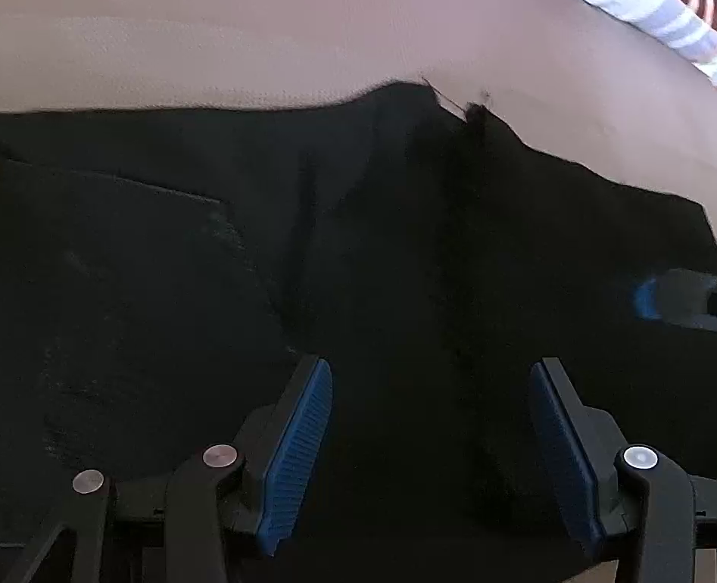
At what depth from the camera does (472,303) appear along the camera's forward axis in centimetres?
20.6

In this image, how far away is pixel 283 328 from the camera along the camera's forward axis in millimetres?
174

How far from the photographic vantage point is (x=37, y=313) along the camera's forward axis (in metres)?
0.139

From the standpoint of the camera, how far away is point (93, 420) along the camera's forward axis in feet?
0.446

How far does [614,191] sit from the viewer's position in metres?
0.284

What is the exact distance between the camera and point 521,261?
0.741 ft

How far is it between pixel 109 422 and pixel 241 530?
9.4 cm

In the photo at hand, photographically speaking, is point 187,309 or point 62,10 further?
point 62,10

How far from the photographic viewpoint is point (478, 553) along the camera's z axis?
0.529ft

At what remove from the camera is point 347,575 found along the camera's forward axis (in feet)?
0.471

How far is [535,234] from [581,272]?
3.6 cm

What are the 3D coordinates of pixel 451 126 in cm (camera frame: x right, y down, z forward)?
(4.8, -8.8, 23.4)

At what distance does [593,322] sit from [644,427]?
0.221ft

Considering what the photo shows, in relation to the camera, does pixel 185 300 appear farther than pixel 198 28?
No

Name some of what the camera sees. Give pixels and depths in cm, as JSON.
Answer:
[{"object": "beige bed", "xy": [214, 5], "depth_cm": 23.0}]

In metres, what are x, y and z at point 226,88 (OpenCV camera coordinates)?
(-0.068, -0.097, 0.209)

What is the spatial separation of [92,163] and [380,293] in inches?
5.26

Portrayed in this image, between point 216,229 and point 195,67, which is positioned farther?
point 195,67
